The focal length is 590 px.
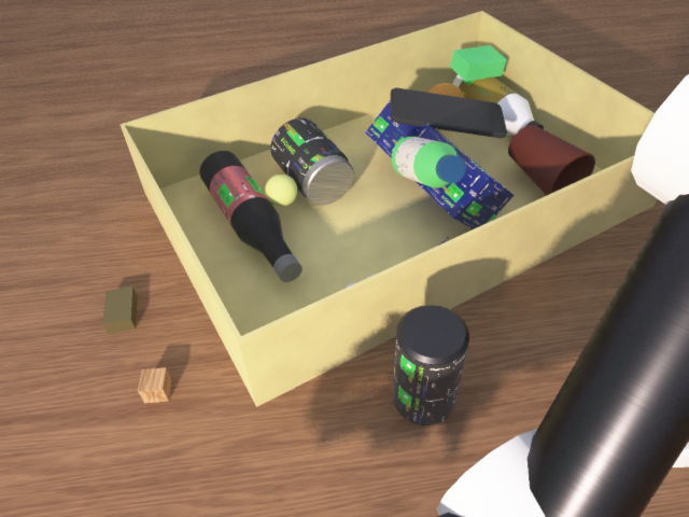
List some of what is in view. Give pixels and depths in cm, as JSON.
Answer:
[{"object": "phone", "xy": [447, 112], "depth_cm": 80.8}, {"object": "block", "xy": [120, 310], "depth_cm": 69.1}, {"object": "cup", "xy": [549, 158], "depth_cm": 78.0}, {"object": "cube", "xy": [154, 385], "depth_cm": 61.4}]

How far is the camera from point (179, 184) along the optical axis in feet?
2.849

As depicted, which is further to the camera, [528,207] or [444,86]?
[444,86]

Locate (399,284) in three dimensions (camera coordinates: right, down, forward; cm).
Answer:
(5.8, 2.7, 61.1)

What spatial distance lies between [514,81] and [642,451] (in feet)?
2.517

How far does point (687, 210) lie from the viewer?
0.988 ft

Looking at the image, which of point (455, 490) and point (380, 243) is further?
point (380, 243)

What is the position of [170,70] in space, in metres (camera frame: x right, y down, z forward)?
(-0.324, -0.350, 1.097)

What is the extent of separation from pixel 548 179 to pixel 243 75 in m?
0.589

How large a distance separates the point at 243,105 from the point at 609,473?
691 mm

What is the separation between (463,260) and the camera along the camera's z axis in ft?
2.114

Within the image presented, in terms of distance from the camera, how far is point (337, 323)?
23.54 inches

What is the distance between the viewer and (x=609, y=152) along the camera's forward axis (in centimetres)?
83.9

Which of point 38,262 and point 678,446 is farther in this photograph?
point 38,262

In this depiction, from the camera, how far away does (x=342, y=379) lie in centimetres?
64.2

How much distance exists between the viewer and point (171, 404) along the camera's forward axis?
627 mm

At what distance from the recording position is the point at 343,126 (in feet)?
3.135

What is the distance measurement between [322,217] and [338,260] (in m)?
0.084
